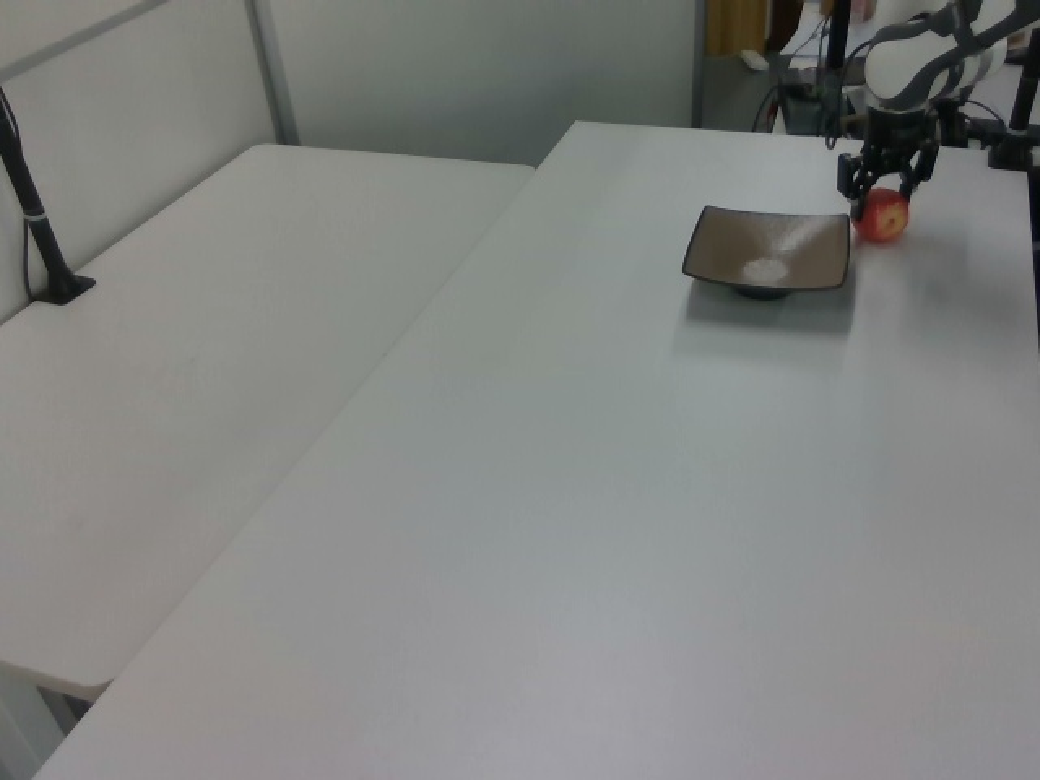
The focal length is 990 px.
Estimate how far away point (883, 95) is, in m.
1.196
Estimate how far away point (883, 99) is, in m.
1.204
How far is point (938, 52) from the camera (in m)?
1.120
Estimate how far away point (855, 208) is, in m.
1.441
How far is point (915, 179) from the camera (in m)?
1.426
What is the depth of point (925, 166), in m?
1.418
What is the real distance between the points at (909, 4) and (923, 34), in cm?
12.8
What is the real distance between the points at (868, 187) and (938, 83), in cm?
26.0
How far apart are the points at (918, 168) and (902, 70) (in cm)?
31.4
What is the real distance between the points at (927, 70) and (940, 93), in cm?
6.4
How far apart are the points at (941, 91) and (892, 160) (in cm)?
21.1
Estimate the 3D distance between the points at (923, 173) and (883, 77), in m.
0.290
